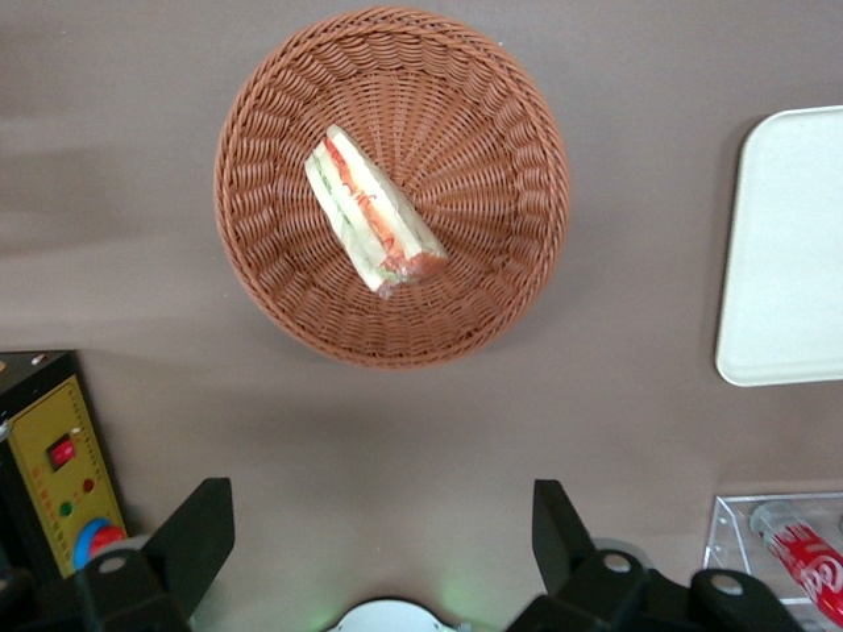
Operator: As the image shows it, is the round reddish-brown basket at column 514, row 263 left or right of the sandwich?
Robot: Right.
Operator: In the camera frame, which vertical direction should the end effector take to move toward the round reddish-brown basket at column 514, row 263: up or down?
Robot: Up.
